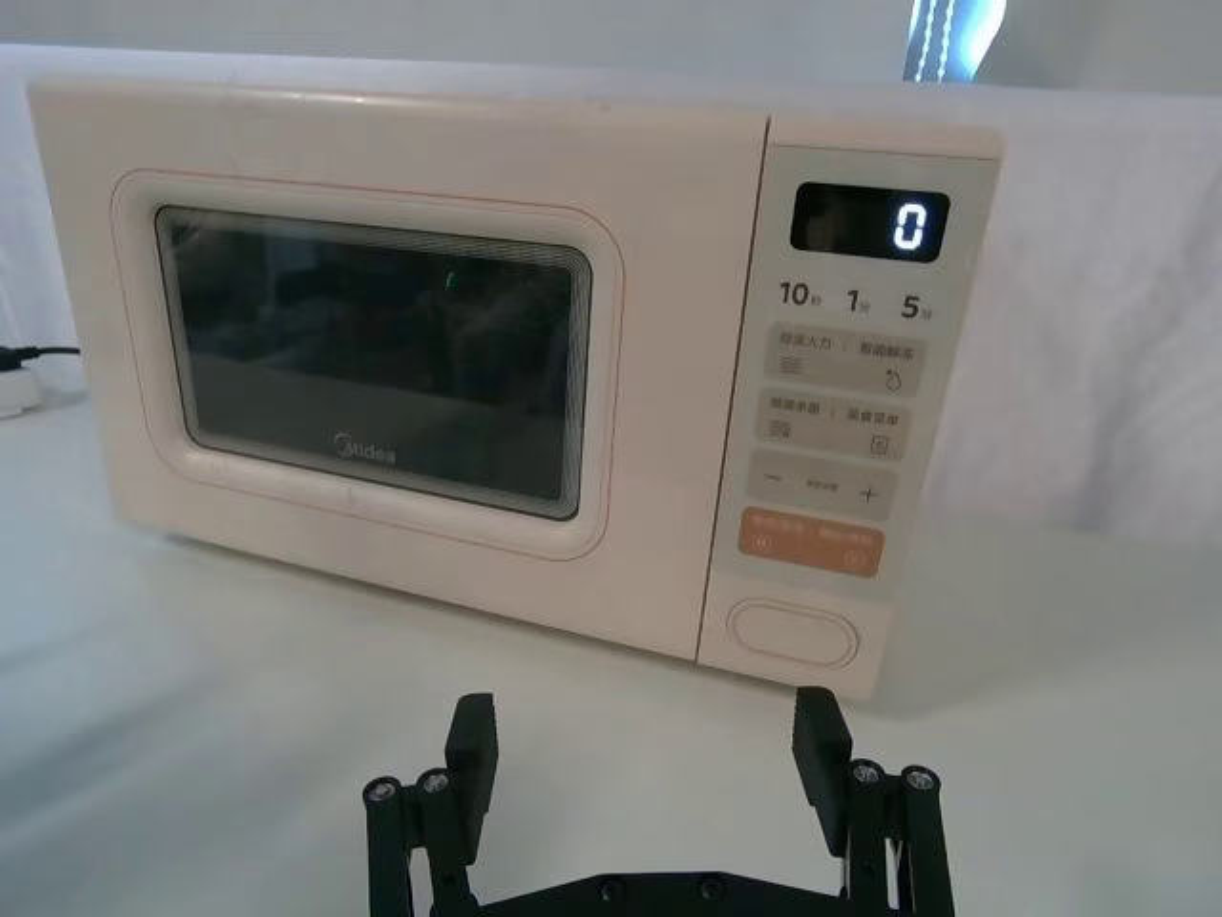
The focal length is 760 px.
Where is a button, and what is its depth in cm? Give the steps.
Pixel: (804, 635)
Edges: (729, 623), (855, 644)
Size in pixels = √((855 - 729)² + (644 - 623)²) = 128 px
Real size ≈ 5.5 cm
Depth = focal length × real size / size in pixels = 760 × 5.5 / 128 = 32.7 cm
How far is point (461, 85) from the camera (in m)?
0.30
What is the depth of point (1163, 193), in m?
0.54
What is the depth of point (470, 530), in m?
0.37
